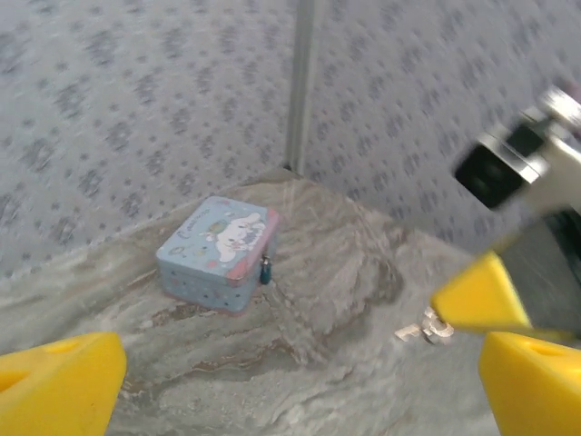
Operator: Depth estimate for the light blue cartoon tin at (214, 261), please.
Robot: 0.475 meters from the camera.
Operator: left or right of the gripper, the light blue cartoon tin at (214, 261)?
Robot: The light blue cartoon tin at (214, 261)? left.
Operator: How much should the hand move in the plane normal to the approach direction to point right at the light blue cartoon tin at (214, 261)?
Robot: It's 0.112 meters left and 0.184 meters down.
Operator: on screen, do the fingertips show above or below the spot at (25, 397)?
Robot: The fingertips appear above the spot at (25, 397) in the 2D image.
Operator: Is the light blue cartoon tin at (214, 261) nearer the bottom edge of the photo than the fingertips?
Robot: No.
